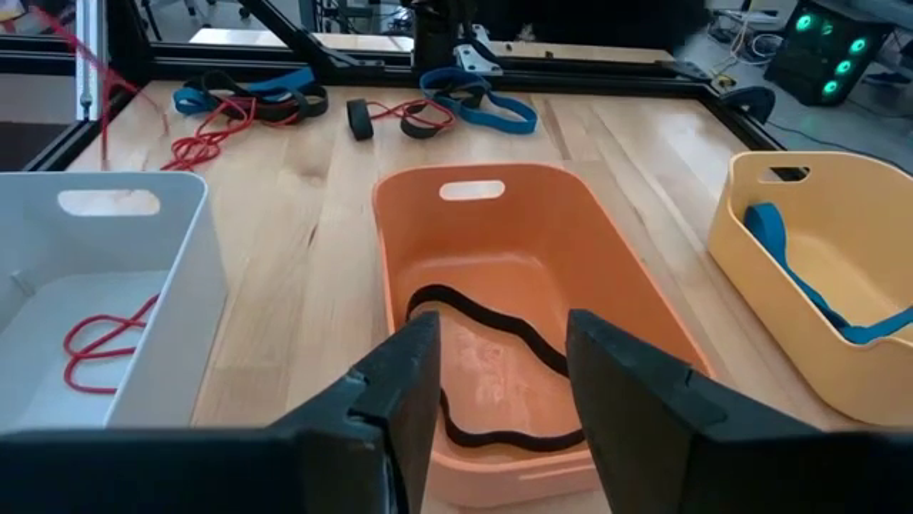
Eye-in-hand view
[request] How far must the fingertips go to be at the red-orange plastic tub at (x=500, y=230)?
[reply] The fingertips are 9.7 in from the red-orange plastic tub at (x=500, y=230).
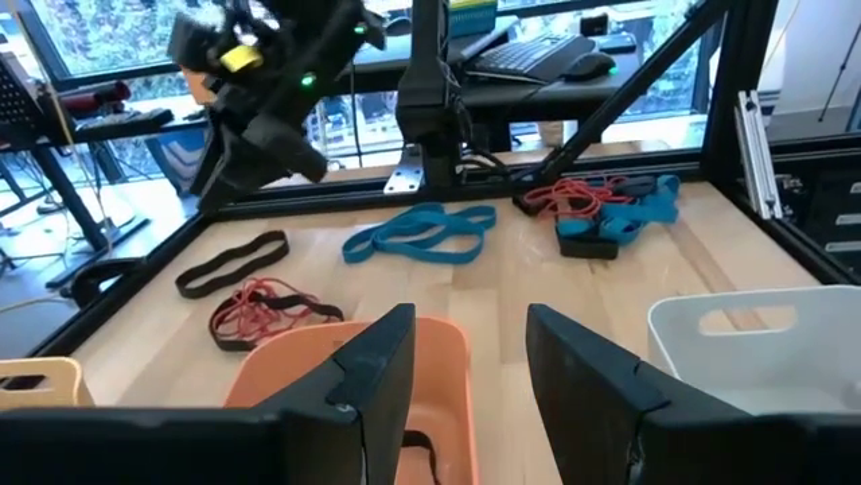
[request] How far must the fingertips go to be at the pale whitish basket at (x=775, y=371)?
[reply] The fingertips are 11.2 in from the pale whitish basket at (x=775, y=371).
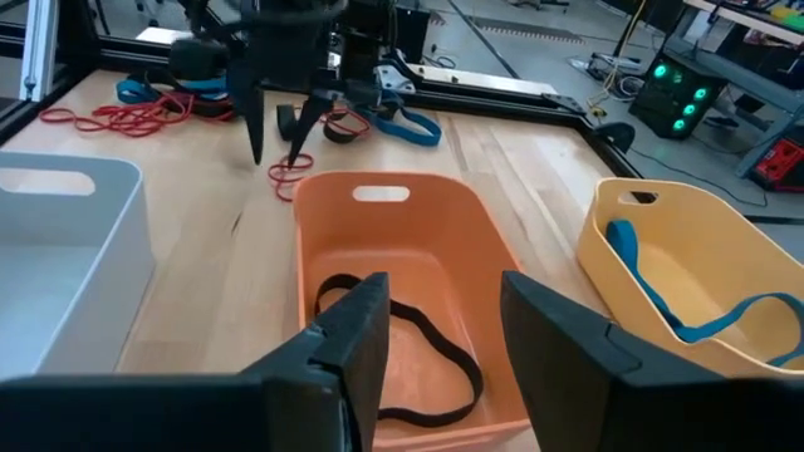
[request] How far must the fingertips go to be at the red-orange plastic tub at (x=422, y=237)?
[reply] The fingertips are 10.1 in from the red-orange plastic tub at (x=422, y=237).
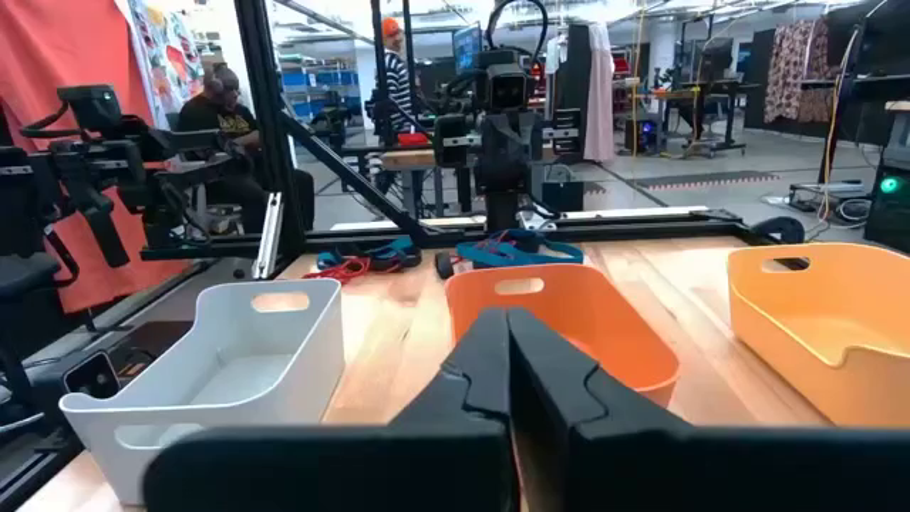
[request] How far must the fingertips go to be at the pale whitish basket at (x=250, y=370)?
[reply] The fingertips are 15.9 in from the pale whitish basket at (x=250, y=370).
